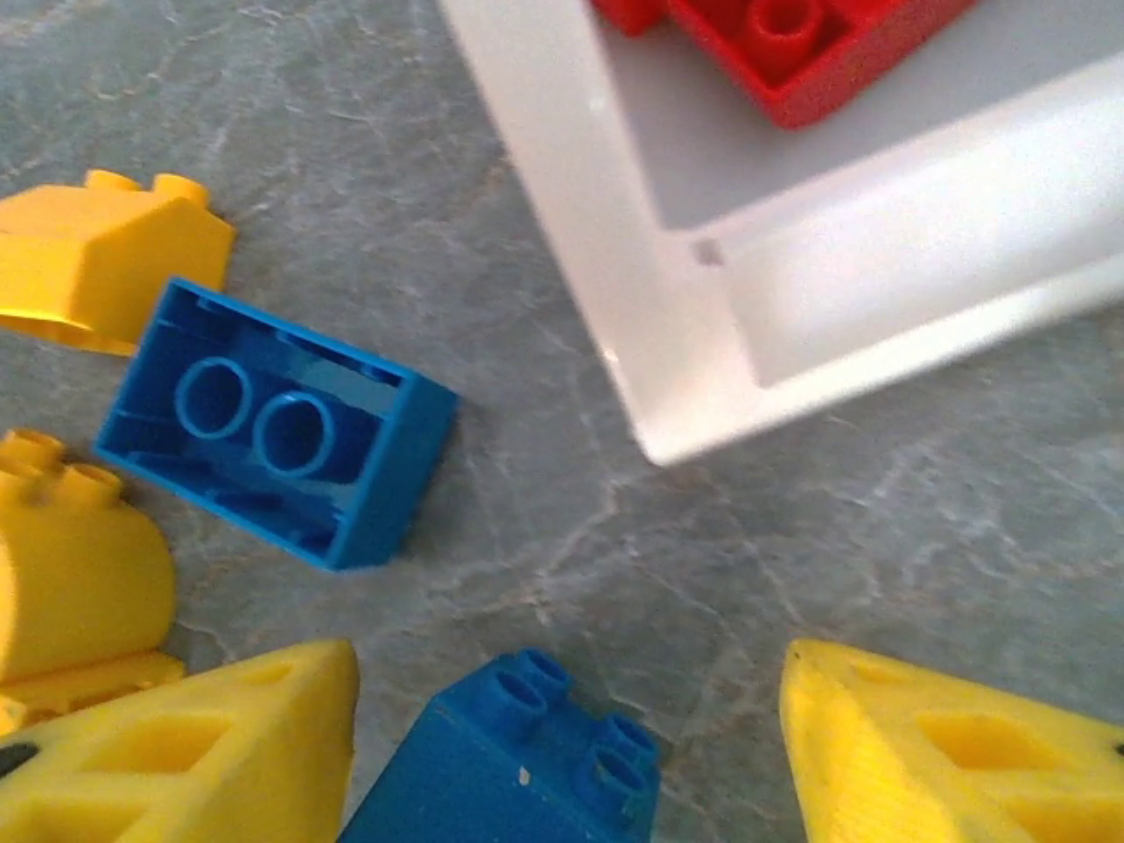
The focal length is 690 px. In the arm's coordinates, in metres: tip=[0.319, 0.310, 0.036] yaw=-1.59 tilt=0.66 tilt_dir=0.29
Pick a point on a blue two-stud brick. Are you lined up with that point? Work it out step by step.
Blue two-stud brick: pixel (501, 761)
Spot straight below the gripper: (599, 650)
Error right in the picture ≈ -0.006 m
Error up in the picture ≈ -0.008 m
Picture right, in the arm's axes = (cos(yaw), sin(yaw)) = (cos(-1.59), sin(-1.59)) = (-0.019, -1.000)
Picture up, in the arm's axes = (-sin(yaw), cos(yaw)) = (1.000, -0.019)
Move = error right · picture right + error up · picture up = -0.006 · (-0.019, -1.000) + (-0.008) · (1.000, -0.019) = (-0.008, 0.006) m
Target = tip + move = (0.319, 0.310) + (-0.008, 0.006) = (0.311, 0.316) m
Length of the move = √((-0.008)² + 0.006²) = 0.010 m
Lined up (within 0.02 m)? 0.010 < 0.02, so yes
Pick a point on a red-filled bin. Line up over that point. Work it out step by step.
Red-filled bin: pixel (580, 230)
Spot straight below the gripper: (599, 650)
Error right in the picture ≈ 0.010 m (measured parallel to the ground, though from here the point appears left of the landing spot)
Error up in the picture ≈ 0.047 m
Picture right, in the arm's axes = (cos(yaw), sin(yaw)) = (cos(-1.59), sin(-1.59)) = (-0.019, -1.000)
Picture up, in the arm's axes = (-sin(yaw), cos(yaw)) = (1.000, -0.019)
Move = error right · picture right + error up · picture up = 0.010 · (-0.019, -1.000) + 0.047 · (1.000, -0.019) = (0.047, -0.011) m
Target = tip + move = (0.319, 0.310) + (0.047, -0.011) = (0.366, 0.299) m
Length of the move = √(0.047² + (-0.011)²) = 0.048 m
Lined up before the move (within 0.02 m)? 0.048 ≥ 0.02, so no
